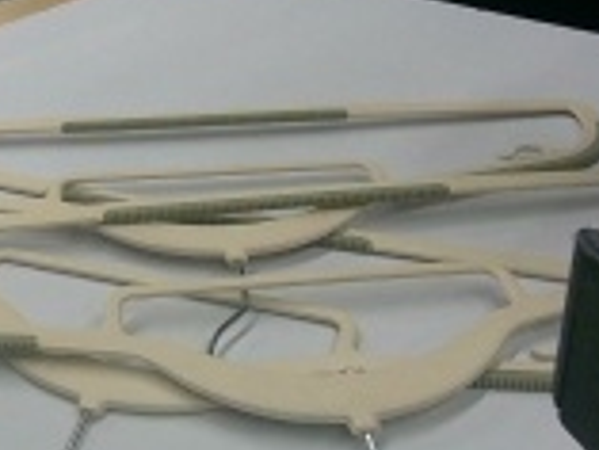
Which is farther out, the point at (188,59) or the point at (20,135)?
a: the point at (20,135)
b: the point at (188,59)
b: the point at (188,59)

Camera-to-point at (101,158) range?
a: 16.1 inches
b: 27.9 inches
a: 16.1 inches

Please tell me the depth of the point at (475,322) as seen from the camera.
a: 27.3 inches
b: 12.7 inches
b: 12.7 inches

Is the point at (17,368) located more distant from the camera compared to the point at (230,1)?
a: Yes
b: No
b: No

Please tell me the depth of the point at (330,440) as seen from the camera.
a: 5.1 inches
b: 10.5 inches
b: 10.5 inches

